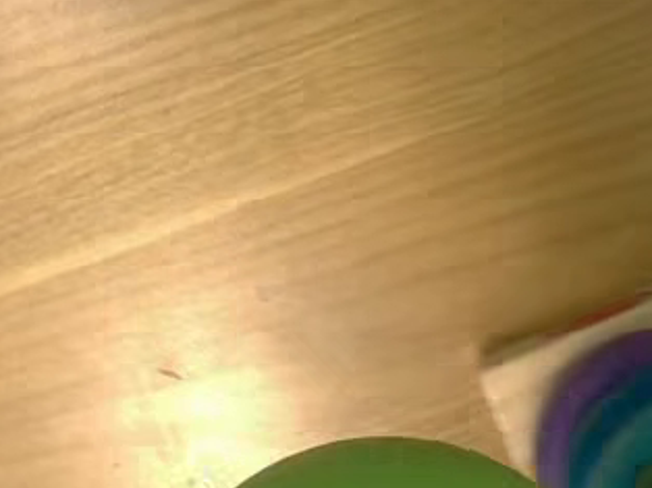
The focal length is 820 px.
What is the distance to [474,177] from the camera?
0.853 feet

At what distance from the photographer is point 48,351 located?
276 mm

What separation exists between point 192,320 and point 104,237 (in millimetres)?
39

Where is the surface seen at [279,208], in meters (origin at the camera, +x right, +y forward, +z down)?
(-0.015, 0.265, -0.011)

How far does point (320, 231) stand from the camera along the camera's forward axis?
0.27 metres

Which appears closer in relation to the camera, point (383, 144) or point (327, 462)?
point (327, 462)

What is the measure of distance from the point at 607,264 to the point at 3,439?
0.697ft

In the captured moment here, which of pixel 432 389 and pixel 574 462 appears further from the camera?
pixel 432 389

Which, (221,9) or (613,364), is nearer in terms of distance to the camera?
(613,364)

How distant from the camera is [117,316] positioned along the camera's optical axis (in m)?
0.27

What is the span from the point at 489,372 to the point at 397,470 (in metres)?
0.18

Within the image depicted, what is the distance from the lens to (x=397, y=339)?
26.9 centimetres

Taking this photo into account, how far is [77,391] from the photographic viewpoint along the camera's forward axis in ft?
0.91

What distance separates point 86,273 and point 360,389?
98mm

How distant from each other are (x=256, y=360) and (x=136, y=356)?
0.04 m

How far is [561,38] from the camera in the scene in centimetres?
25.3

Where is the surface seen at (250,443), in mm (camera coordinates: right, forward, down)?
(-26, 276, 68)

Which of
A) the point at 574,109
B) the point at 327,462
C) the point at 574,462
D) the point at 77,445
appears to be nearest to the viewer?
the point at 327,462

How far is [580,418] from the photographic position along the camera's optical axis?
21.9 centimetres

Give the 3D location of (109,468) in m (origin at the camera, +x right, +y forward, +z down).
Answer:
(-0.075, 0.280, 0.078)

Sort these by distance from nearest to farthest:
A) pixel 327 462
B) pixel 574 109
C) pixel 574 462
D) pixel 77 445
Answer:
pixel 327 462
pixel 574 462
pixel 574 109
pixel 77 445

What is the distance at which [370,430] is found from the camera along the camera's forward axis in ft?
0.90

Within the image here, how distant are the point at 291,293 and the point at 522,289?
7.6cm
